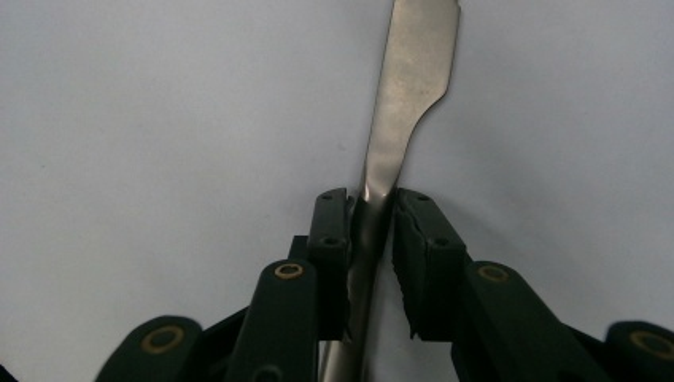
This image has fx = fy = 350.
Quick one: depth of the surface at (595, 136)?
Options: 3.4 cm | 5.9 cm | 1.9 cm | 10.4 cm
Answer: 10.4 cm
Distance between the surface at (183, 194) and the surface at (154, 48) please
Options: 21.7 cm | 4.7 cm | 46.7 cm | 10.1 cm
Answer: 4.7 cm
What's the distance to the surface at (185, 196) from the camera position?
Options: 11.1 cm | 19.6 cm
Answer: 11.1 cm
Along the viewing direction, how far away is the surface at (154, 48)?
Options: 30.9 cm | 10.8 cm | 18.3 cm
Answer: 10.8 cm
What distance separates the surface at (383, 328) from the camera?
Options: 5.6 cm | 2.9 cm | 11.0 cm | 1.5 cm
Answer: 11.0 cm
